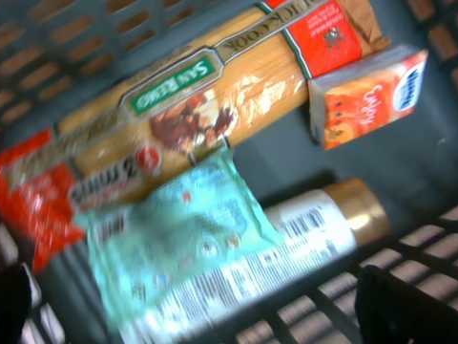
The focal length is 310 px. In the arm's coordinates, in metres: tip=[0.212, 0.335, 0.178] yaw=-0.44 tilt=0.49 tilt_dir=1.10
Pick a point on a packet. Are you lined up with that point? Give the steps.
Packet: pixel (162, 239)
Where the gripper would land: (184, 229)
Offset right in the picture ≈ -0.014 m
Offset up in the picture ≈ -0.007 m
Picture right, in the arm's axes = (cos(yaw), sin(yaw)) = (cos(-0.44), sin(-0.44)) = (0.905, -0.426)
Picture up, in the arm's axes = (-sin(yaw), cos(yaw)) = (0.426, 0.905)
Move = offset right × picture right + offset up × picture up = -0.014 × (0.905, -0.426) + (-0.007) × (0.426, 0.905) = (-0.016, 0.000) m
Target = tip + move = (0.212, 0.335) + (-0.016, 0.000) = (0.196, 0.335) m
Distance to move = √((-0.016)² + 0.000²) = 0.016 m
Lined up (within 0.02 m)? 0.016 < 0.02, so yes
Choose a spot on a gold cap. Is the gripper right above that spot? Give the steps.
Gold cap: pixel (355, 200)
Where the gripper would land: (184, 229)
Offset right in the picture ≈ 0.119 m
Offset up in the picture ≈ 0.020 m
Picture right, in the arm's axes = (cos(yaw), sin(yaw)) = (cos(-0.44), sin(-0.44)) = (0.905, -0.426)
Picture up, in the arm's axes = (-sin(yaw), cos(yaw)) = (0.426, 0.905)
Move = offset right × picture right + offset up × picture up = 0.119 × (0.905, -0.426) + 0.020 × (0.426, 0.905) = (0.116, -0.033) m
Target = tip + move = (0.212, 0.335) + (0.116, -0.033) = (0.328, 0.302) m
Distance to move = √(0.116² + (-0.033)²) = 0.121 m
Lined up (within 0.02 m)? 0.121 ≥ 0.02, so no
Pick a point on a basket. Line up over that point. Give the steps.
Basket: pixel (39, 53)
Where the gripper would land: (184, 229)
Offset right in the picture ≈ -0.087 m
Offset up in the picture ≈ 0.107 m
Picture right, in the arm's axes = (cos(yaw), sin(yaw)) = (cos(-0.44), sin(-0.44)) = (0.905, -0.426)
Picture up, in the arm's axes = (-sin(yaw), cos(yaw)) = (0.426, 0.905)
Move = offset right × picture right + offset up × picture up = -0.087 × (0.905, -0.426) + 0.107 × (0.426, 0.905) = (-0.033, 0.134) m
Target = tip + move = (0.212, 0.335) + (-0.033, 0.134) = (0.179, 0.469) m
Distance to move = √((-0.033)² + 0.134²) = 0.138 m
Already lined up (within 0.02 m)? 0.138 ≥ 0.02, so no
